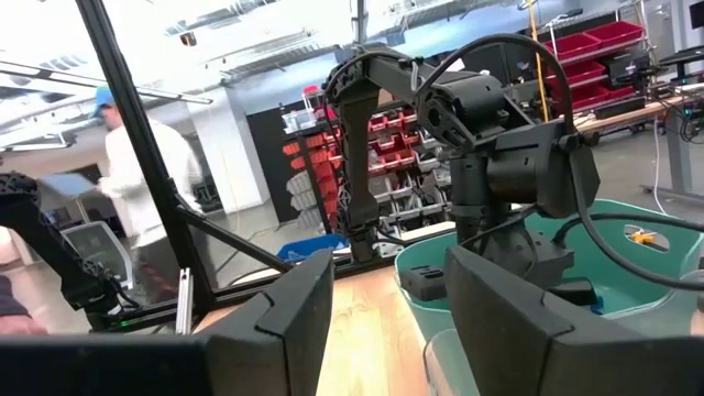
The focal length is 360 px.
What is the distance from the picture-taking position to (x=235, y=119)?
489.5cm

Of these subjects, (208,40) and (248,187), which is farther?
(248,187)

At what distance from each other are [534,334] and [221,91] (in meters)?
5.416

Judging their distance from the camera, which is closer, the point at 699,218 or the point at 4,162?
the point at 699,218

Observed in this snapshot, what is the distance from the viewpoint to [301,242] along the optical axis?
8.835 feet

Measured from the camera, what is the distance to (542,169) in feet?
0.909

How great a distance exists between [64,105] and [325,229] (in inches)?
152.52

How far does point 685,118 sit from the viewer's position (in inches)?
92.81

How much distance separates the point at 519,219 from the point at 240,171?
4966 mm

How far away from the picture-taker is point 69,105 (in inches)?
169.05

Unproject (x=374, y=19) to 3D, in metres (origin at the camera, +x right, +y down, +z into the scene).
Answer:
(0.281, -2.386, 4.680)

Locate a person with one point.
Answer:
(138, 175)

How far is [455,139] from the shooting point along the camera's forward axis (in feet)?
1.105

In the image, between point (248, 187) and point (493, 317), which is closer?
point (493, 317)

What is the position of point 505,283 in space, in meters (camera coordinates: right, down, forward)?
(0.034, 0.019, 0.078)

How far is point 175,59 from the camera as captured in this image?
168.90 inches

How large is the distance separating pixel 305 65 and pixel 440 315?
16.255ft

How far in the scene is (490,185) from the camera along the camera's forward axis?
12.95 inches
